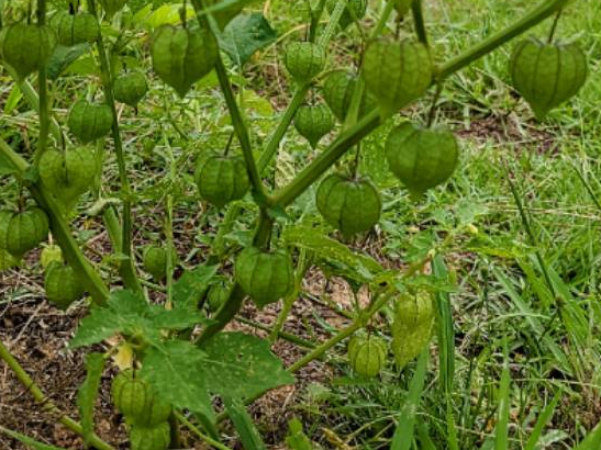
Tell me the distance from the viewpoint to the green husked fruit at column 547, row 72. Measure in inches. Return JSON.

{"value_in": 20.8}

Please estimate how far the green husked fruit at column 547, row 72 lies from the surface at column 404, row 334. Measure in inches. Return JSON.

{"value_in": 8.8}

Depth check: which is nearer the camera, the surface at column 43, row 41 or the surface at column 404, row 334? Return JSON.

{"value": "surface at column 43, row 41"}

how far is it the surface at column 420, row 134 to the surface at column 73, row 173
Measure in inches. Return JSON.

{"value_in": 6.7}

